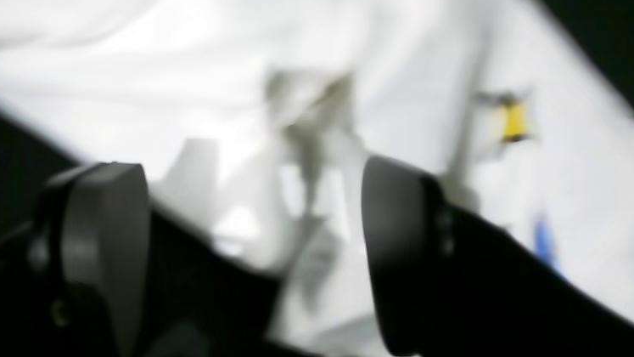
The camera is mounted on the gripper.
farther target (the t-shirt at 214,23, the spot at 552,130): The spot at 552,130
